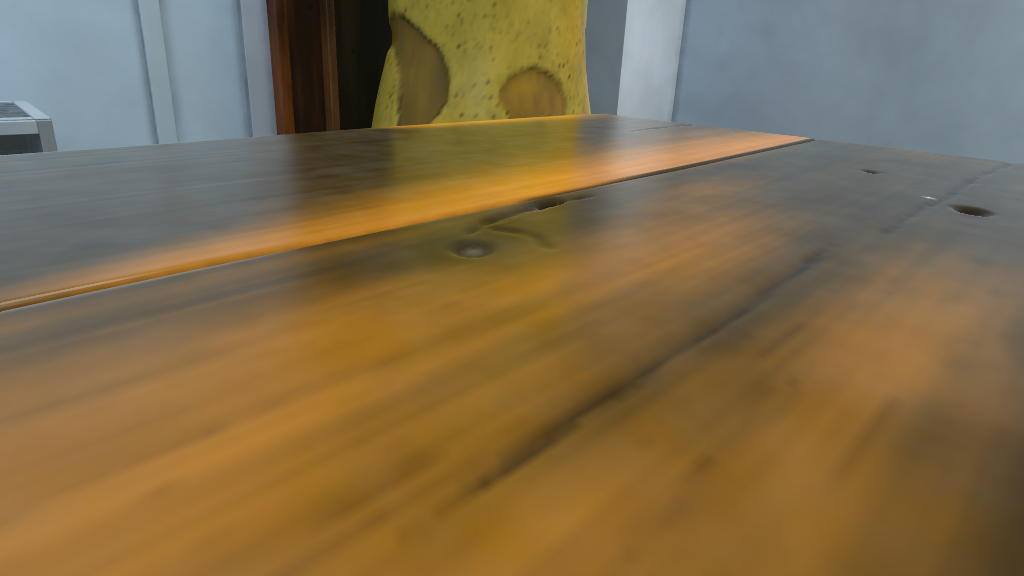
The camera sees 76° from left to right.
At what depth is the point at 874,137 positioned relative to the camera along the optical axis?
146.89 inches

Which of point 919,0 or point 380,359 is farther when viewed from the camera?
point 919,0

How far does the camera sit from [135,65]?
2.058 meters

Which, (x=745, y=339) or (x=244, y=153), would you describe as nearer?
(x=745, y=339)

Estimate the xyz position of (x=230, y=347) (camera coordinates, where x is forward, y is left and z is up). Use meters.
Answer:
(0.251, 0.108, -0.023)

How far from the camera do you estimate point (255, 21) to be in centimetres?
227.2

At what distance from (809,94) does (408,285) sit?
418.9 cm

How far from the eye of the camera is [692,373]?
0.809 feet

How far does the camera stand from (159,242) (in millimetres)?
370

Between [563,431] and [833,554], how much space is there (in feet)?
0.266

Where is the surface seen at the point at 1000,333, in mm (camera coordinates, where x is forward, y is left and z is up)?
(296, -222, -21)

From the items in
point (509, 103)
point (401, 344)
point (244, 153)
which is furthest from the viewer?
point (509, 103)

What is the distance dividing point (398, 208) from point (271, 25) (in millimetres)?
2162

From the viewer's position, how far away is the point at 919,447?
20.6 cm

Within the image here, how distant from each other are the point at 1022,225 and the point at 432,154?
1.723ft

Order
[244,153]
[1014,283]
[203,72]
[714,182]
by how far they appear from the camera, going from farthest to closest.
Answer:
[203,72]
[244,153]
[714,182]
[1014,283]

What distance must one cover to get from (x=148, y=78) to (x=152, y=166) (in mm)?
1820

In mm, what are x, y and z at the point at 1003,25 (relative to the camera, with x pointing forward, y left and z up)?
(3240, -2444, 1305)

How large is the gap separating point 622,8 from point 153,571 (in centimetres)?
411.7

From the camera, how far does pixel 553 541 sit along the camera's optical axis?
0.160m

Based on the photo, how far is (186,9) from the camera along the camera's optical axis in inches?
83.69

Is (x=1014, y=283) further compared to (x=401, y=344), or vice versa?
(x=1014, y=283)

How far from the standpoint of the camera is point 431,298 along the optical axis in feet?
1.008
